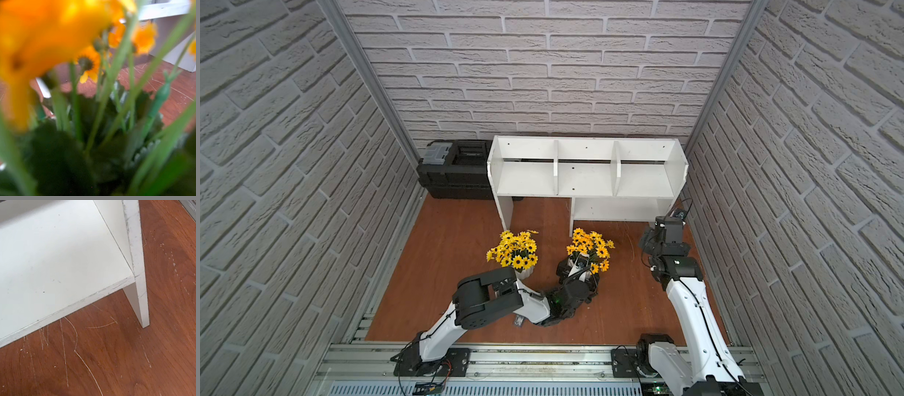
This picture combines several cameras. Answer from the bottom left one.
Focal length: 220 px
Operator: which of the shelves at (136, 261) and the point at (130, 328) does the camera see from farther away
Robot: point at (130, 328)
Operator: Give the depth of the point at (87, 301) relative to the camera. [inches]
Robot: 8.2
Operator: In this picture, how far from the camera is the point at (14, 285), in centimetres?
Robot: 22.9
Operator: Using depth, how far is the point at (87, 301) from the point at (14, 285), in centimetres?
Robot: 6.9
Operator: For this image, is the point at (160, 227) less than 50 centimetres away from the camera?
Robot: Yes.
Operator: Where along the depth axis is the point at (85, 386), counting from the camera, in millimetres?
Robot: 288
